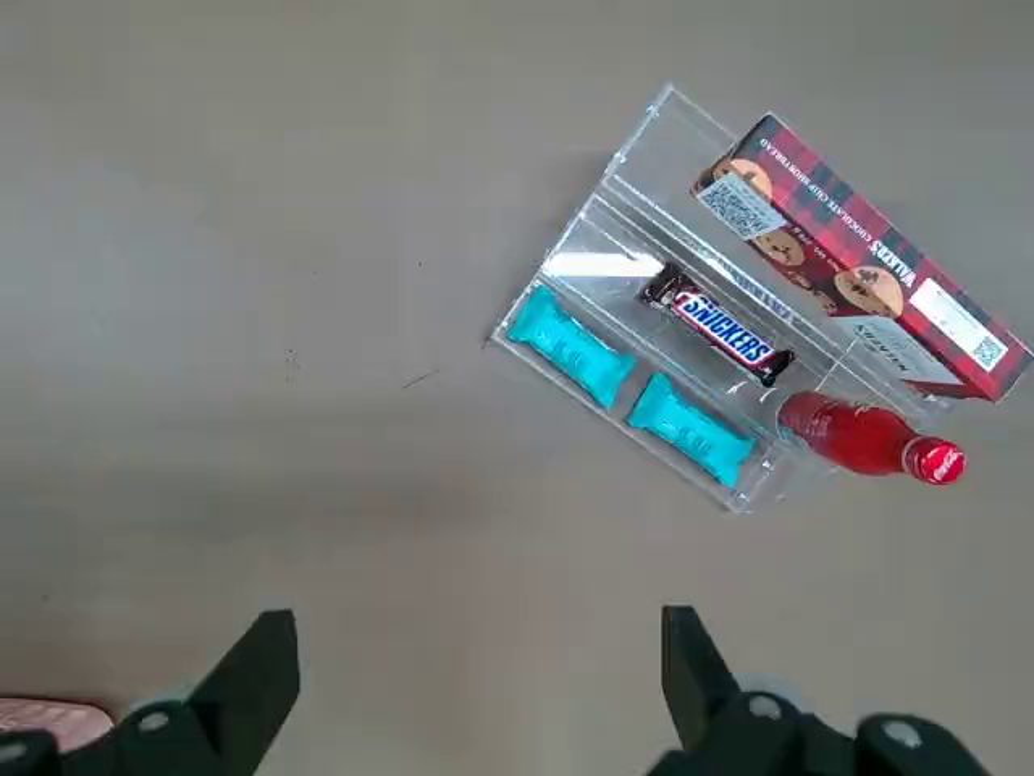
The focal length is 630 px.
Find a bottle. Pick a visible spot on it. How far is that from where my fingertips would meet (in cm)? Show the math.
Where the fingertips would meet: at (484, 610), depth ~ 15.6 cm
Bottle: at (863, 437), depth ~ 43.6 cm
Forward = object depth - fingertip depth = 43.6 - 15.6 = 28.0 cm
Right of the fingertips ~ 25.0 cm
Down from the fingertips ~ -2.2 cm
Straight-line distance = sqrt(forward**2 + right**2 + down**2) = sqrt(28.0**2 + 25.0**2 + (-2.2)**2) = 37.6 cm
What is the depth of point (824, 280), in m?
0.424
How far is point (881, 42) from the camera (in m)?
0.602
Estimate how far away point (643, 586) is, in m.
0.656
